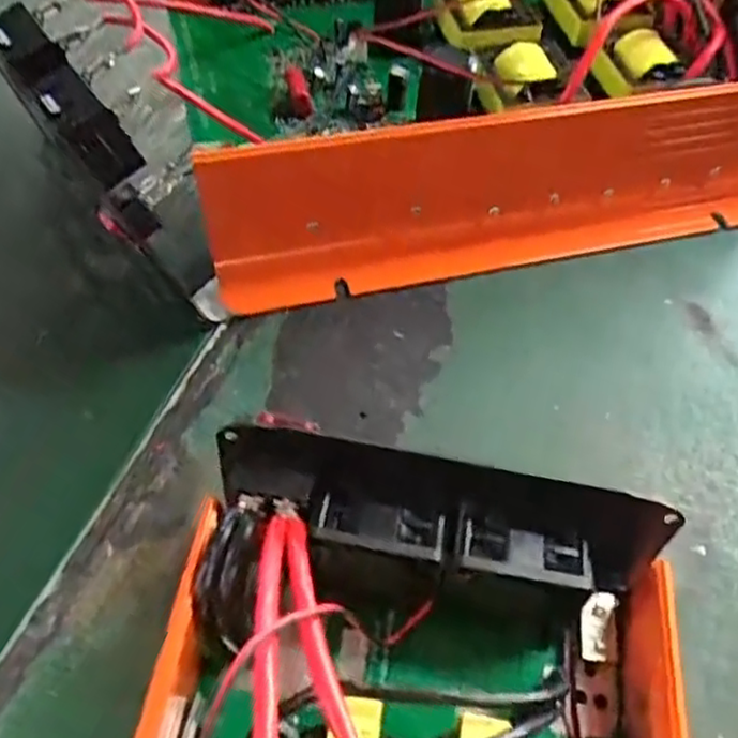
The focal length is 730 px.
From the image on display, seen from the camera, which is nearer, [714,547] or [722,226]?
[714,547]

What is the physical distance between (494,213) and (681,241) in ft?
0.314

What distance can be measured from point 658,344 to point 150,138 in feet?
0.967

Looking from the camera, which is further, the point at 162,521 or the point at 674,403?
the point at 674,403

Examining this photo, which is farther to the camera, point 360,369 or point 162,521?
point 360,369

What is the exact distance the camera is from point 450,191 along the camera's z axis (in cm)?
29.9

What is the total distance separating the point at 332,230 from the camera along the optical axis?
296 millimetres

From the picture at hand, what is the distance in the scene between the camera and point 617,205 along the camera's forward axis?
0.332m

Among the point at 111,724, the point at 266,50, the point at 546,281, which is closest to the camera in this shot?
the point at 111,724

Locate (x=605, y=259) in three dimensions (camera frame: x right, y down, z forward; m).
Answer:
(0.109, -0.051, 0.330)

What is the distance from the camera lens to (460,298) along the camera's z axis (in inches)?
12.30

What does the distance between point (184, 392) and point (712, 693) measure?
0.212 metres

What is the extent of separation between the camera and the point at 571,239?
0.336m

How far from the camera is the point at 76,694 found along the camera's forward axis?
0.229 meters

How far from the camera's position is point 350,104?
0.345m

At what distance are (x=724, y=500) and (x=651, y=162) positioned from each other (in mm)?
149

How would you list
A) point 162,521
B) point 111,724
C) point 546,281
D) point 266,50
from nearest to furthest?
point 111,724
point 162,521
point 546,281
point 266,50

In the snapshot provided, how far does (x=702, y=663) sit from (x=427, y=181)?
0.198m

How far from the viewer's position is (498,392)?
293 millimetres

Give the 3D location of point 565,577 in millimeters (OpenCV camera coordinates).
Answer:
(53, 56, 197)

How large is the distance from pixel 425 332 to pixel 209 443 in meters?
0.098

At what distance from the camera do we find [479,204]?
31.0 centimetres

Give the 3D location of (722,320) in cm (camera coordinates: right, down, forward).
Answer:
(15.5, -2.1, 31.3)
